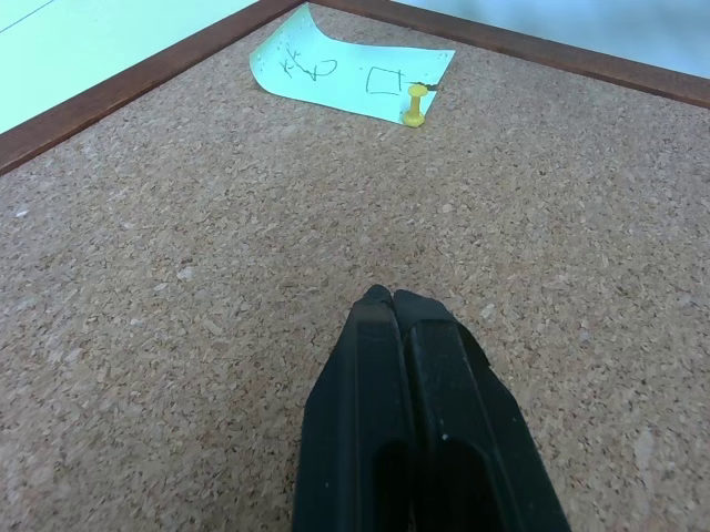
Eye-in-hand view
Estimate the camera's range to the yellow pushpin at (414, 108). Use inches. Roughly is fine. 6
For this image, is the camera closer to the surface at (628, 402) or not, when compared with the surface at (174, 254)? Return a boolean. true
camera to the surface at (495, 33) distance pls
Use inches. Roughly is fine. 8
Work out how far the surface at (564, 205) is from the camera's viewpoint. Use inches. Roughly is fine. 5
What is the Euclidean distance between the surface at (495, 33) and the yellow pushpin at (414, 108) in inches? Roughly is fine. 3
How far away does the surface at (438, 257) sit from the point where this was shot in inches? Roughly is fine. 5
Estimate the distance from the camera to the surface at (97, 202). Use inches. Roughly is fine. 5
